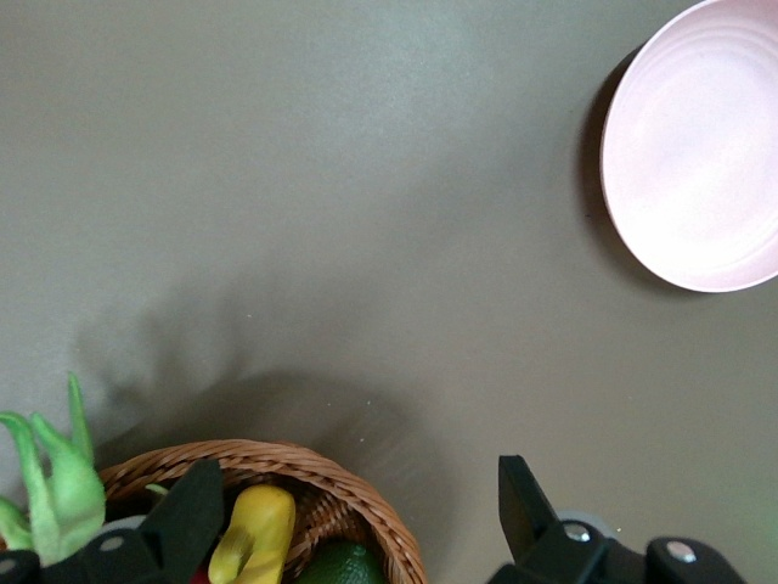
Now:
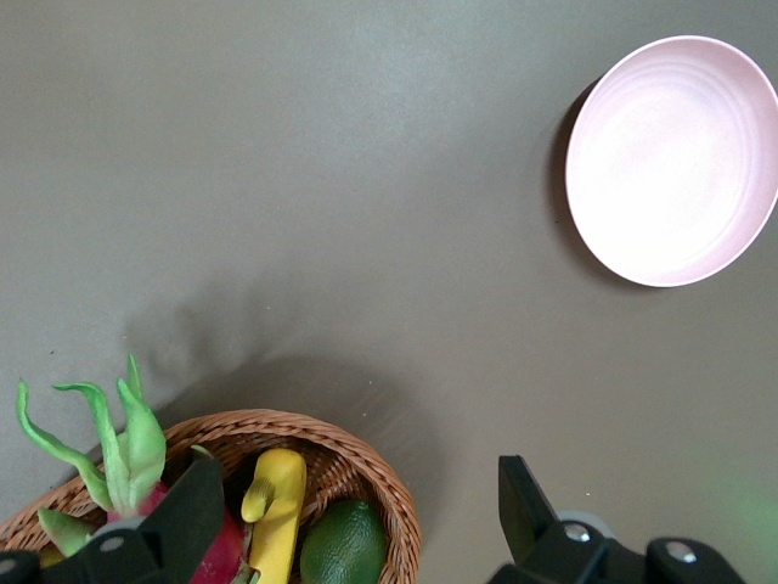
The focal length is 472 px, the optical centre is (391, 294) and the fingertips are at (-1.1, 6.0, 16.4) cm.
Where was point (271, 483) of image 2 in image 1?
[249, 534]
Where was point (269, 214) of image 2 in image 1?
[249, 205]
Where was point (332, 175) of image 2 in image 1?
[324, 159]
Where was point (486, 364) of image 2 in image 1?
[503, 381]
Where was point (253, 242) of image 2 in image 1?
[230, 238]
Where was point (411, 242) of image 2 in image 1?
[417, 239]
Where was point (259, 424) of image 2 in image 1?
[233, 457]
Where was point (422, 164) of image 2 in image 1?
[431, 147]
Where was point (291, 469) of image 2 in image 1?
[275, 512]
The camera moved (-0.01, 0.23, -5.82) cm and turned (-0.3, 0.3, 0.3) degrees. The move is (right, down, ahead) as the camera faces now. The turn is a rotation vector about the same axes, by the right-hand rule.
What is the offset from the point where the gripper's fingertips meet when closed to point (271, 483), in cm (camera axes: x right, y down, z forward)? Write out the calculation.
Same point in image 1: (249, 534)
Lens distortion: small
Without the rotation = (249, 534) rotated by (0.3, -0.3, -0.3) degrees = (248, 532)
Disparity in y = 532 - 483 = 49 px
Pixels from centre = 532 - 294 = 238 px
Depth = (focal length * move down - pixels from centre * move ahead) / disparity = (472 * 0.23 - 238 * (-5.82)) / 49 = (108.56 - (-1385.16)) / 49 = 1493.72 / 49 = 30.5 cm
Right of the camera: about -7.9 cm
Down from the camera: about 12.4 cm
From the fingertips = (right, down, depth) - fingertips = (-7.9, 12.4, 30.5) - (-1.1, 6.0, 16.4) = (-6.8, 6.4, 14.1) cm
Between the fingers? no
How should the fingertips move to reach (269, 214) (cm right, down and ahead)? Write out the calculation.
Same point in image 1: (249, 205)
Lens distortion: small
Without the rotation = (249, 205) rotated by (0.3, -0.3, -0.3) degrees = (246, 203)
Disparity in x = 246 - 269 = -23 px
Pixels from centre = 246 - 391 = -145 px
Depth = (focal length * move right - pixels from centre * move ahead) / disparity = (472 * (-0.01) - (-145) * (-5.82)) / (-23) = (-4.72 - 843.9) / (-23) = -848.62 / (-23) = 36.9 cm
Right of the camera = (x - centre x) * depth / focal length = (269 - 391) * 36.9 / 472 = -9.5 cm
Down from the camera = (y - centre y) * depth / focal length = (214 - 294) * 36.9 / 472 = -6.3 cm
From the fingertips = (right, down, depth) - fingertips = (-9.5, -6.3, 36.9) - (-1.1, 6.0, 16.4) = (-8.4, -12.3, 20.5) cm
Between the fingers? no
